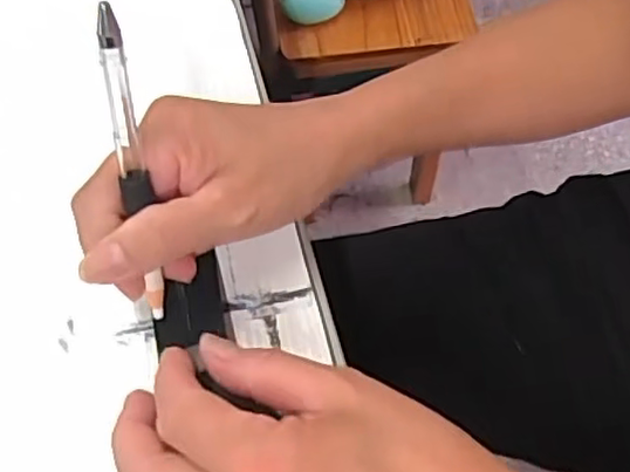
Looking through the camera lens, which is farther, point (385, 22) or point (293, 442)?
point (385, 22)

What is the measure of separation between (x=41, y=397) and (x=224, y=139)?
0.132 m

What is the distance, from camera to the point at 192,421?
27.0cm

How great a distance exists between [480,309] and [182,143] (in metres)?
0.293

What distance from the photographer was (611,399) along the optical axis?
1.629 ft

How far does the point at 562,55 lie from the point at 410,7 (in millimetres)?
470

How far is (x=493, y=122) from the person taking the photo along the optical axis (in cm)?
36.1

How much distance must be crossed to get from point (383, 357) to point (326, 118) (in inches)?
9.84

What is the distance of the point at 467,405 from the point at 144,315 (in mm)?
266

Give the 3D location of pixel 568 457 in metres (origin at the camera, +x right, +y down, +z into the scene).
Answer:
(0.169, 0.144, 0.499)

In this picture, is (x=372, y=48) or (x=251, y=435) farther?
(x=372, y=48)

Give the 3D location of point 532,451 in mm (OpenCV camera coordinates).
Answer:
(146, 142, 507)

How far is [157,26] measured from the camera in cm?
48.2

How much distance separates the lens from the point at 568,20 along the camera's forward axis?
366mm

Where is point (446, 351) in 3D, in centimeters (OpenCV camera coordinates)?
(9.4, 7.9, 52.8)

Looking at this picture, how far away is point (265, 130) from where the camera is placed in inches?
12.52

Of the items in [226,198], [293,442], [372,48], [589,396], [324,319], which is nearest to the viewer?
[293,442]

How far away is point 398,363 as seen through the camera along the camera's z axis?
53.2cm

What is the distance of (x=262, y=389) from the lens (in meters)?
0.294

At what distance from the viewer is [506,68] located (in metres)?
0.350

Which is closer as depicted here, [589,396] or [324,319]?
[324,319]

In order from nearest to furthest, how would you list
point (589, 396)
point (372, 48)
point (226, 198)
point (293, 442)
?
point (293, 442)
point (226, 198)
point (589, 396)
point (372, 48)
